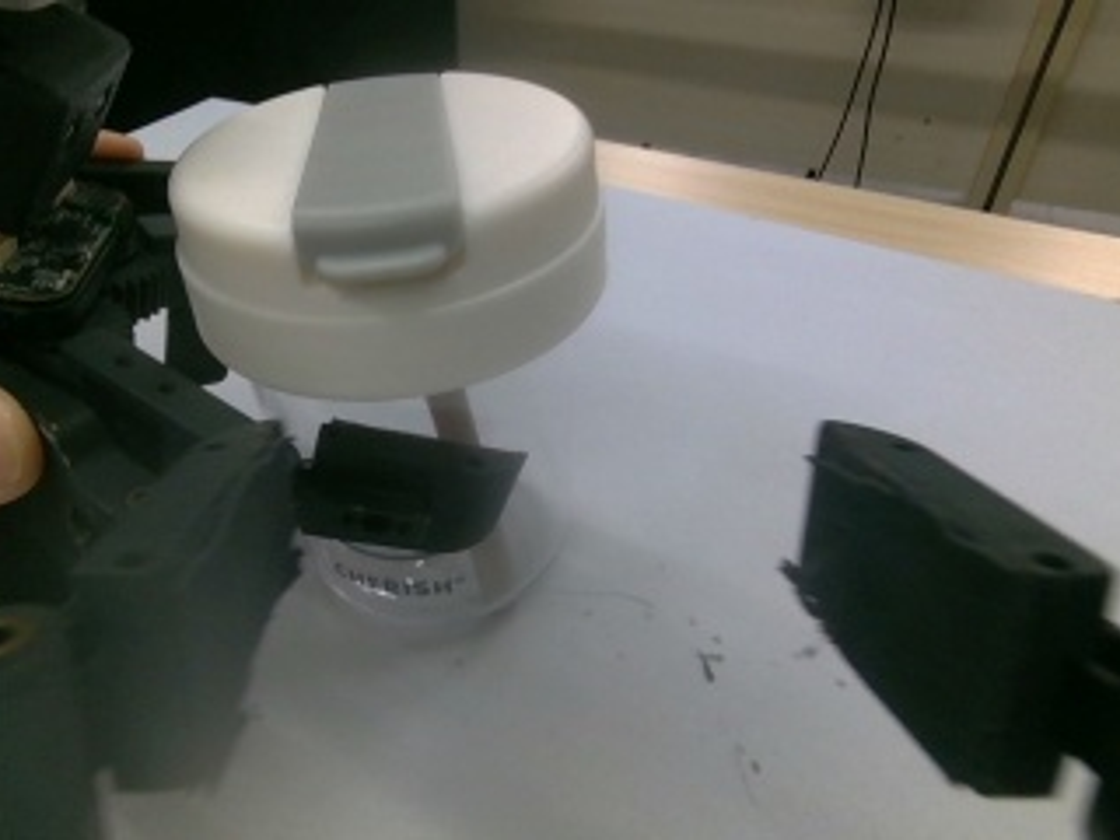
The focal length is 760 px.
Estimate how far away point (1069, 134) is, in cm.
115.1
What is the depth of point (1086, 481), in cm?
21.4
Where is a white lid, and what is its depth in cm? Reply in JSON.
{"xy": [386, 225], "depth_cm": 11.2}
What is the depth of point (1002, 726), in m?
0.070
